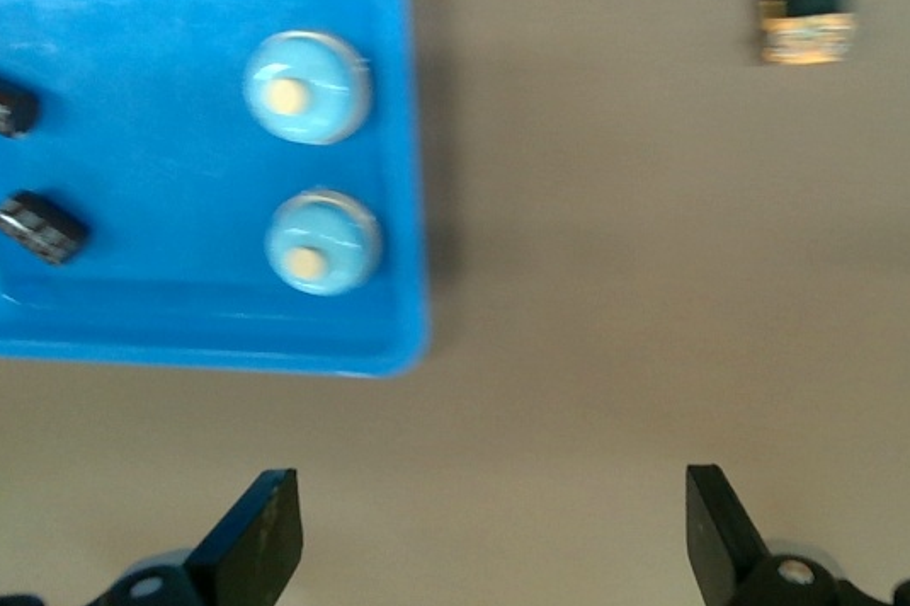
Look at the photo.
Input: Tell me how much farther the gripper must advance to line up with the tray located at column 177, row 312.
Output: 28.6 cm
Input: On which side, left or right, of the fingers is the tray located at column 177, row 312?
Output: left
